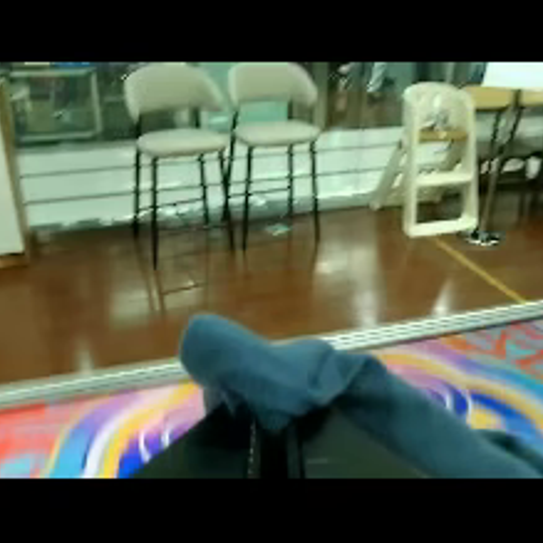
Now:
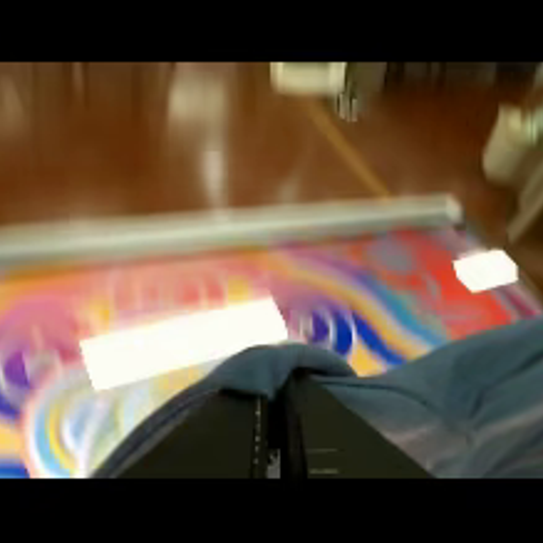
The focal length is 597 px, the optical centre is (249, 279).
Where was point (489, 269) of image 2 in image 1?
out of view
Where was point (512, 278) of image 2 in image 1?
out of view
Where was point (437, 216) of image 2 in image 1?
out of view
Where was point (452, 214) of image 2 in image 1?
out of view
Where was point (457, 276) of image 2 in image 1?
out of view
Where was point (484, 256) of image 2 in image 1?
out of view
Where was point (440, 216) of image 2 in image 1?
out of view
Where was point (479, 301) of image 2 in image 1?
out of view
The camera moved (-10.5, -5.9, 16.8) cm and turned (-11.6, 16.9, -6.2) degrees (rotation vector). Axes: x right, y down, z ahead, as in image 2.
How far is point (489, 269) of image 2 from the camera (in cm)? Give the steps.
In image 1: out of view, so can't triangulate
Depth ~ 123.2 cm
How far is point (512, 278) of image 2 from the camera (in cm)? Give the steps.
In image 1: out of view, so can't triangulate
Depth ~ 122.2 cm
